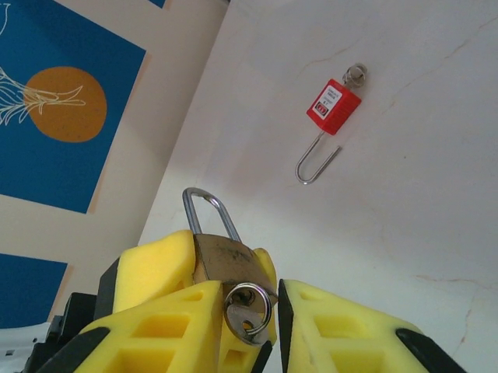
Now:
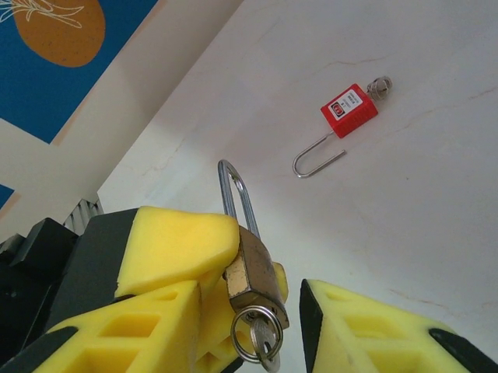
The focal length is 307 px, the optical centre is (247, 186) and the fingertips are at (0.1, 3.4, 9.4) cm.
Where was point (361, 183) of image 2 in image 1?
[362, 175]
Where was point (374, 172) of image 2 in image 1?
[372, 160]
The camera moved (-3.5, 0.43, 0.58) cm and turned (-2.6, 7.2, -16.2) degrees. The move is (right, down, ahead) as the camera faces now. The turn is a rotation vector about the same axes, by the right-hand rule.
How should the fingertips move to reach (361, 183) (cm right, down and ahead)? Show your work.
Match in image 1: (362, 175)
Lens distortion: small
With the camera's turn undone = (362, 175) rotated by (2.6, -7.2, 16.2) degrees = (321, 188)
Shift in x = 321 - 361 = -40 px
Pixels from centre = 321 - 247 = 74 px
Depth = (focal length · move right - pixels from centre · move ahead) / shift = (307 · (-3.5) - 74 · 0.58) / (-40) = (-1074.5 - 42.92) / (-40) = -1117.42 / (-40) = 27.9 cm
Right of the camera = (x - centre x) · depth / focal length = (361 - 247) · 27.9 / 307 = 10.4 cm
Down from the camera = (y - centre y) · depth / focal length = (183 - 186) · 27.9 / 307 = -0.3 cm
Offset = (right, down, depth) - fingertips = (10.4, -0.3, 27.9) - (0.1, 3.4, 9.4) = (10.3, -3.7, 18.5) cm
Between the fingers? no
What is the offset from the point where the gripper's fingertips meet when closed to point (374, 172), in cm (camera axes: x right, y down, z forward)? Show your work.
Match in image 1: (372, 160)
Lens distortion: small
With the camera's turn undone = (372, 160) rotated by (2.6, -7.2, 16.2) degrees = (334, 177)
Shift in x = 334 - 374 = -40 px
Pixels from centre = 334 - 247 = 87 px
Depth = (focal length · move right - pixels from centre · move ahead) / shift = (307 · (-3.5) - 87 · 0.58) / (-40) = (-1074.5 - 50.46) / (-40) = -1124.96 / (-40) = 28.1 cm
Right of the camera = (x - centre x) · depth / focal length = (374 - 247) · 28.1 / 307 = 11.6 cm
Down from the camera = (y - centre y) · depth / focal length = (172 - 186) · 28.1 / 307 = -1.3 cm
Offset = (right, down, depth) - fingertips = (11.6, -1.3, 28.1) - (0.1, 3.4, 9.4) = (11.5, -4.7, 18.7) cm
Between the fingers? no
